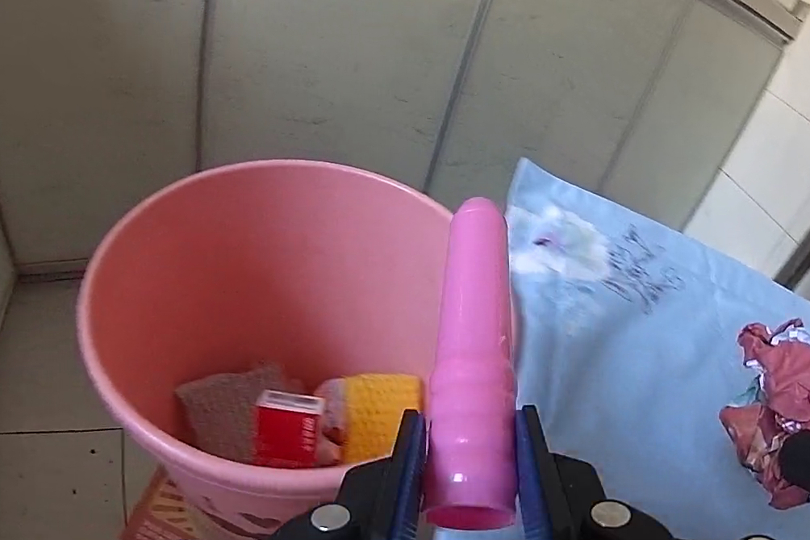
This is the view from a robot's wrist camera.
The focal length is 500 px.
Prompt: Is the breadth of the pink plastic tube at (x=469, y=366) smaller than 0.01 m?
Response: No

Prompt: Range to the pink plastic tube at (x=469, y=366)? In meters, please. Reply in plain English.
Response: Roughly 0.125 m.

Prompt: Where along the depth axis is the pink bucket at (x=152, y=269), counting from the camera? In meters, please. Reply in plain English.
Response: Approximately 0.250 m.

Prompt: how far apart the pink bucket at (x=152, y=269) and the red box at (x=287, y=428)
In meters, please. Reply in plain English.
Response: About 0.126 m apart.

